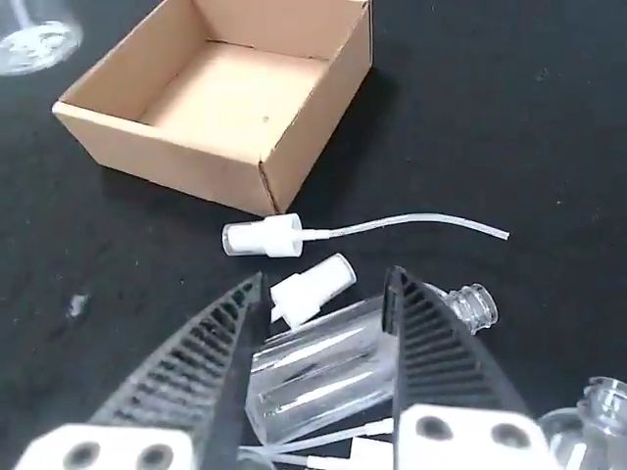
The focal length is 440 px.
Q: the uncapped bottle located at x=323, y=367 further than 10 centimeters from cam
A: Yes
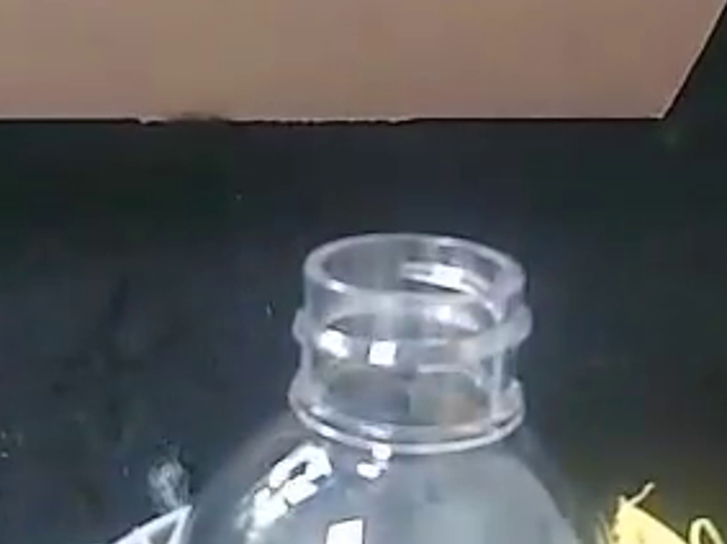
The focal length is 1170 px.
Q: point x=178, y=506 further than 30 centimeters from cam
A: No
